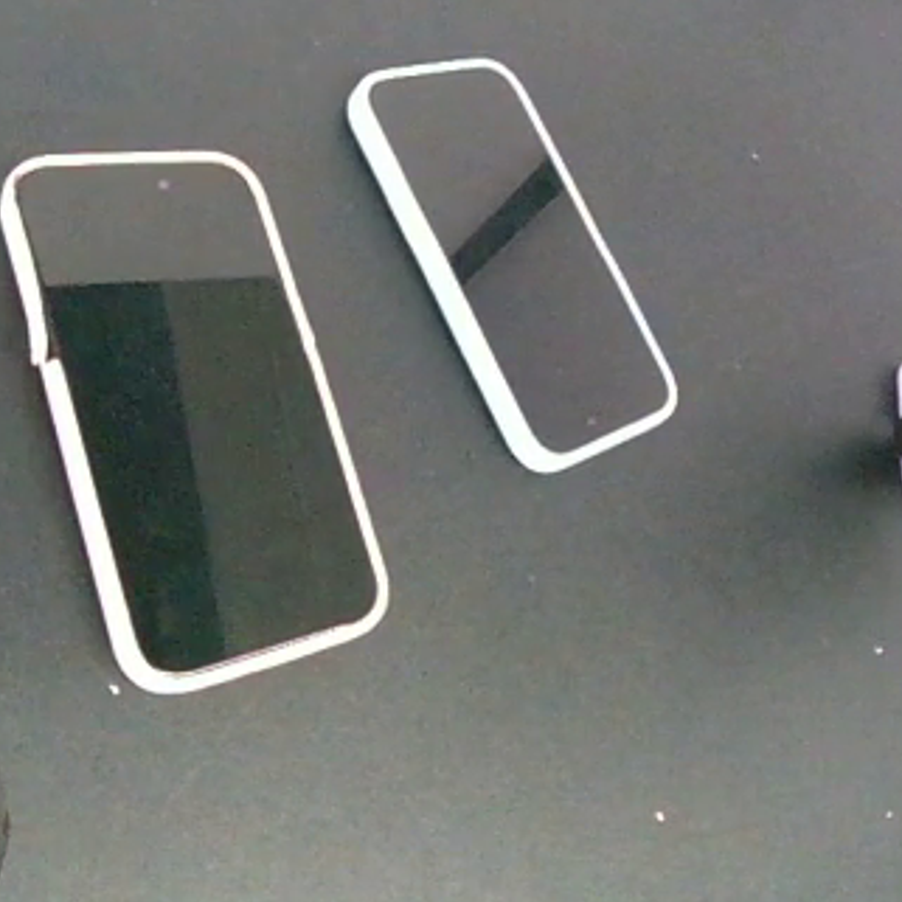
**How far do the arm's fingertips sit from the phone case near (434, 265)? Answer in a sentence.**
I estimate 28.0 cm.

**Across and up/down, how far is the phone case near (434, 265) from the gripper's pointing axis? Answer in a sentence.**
Go 2.6 cm to the left and 5.0 cm down.

